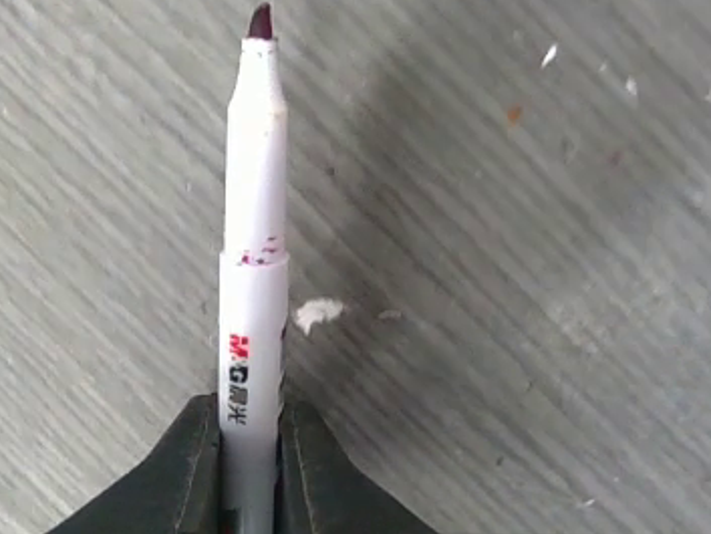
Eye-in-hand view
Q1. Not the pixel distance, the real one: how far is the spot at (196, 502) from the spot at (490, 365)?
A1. Roughly 68mm.

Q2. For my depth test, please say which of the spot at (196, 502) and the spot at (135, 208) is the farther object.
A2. The spot at (135, 208).

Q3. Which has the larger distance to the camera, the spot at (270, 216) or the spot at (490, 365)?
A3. The spot at (490, 365).

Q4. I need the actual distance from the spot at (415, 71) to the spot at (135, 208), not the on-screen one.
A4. Roughly 55mm.

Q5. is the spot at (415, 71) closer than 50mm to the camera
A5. No.

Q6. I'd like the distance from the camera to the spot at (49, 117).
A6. Roughly 140mm.

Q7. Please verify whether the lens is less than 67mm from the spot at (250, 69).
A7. No.

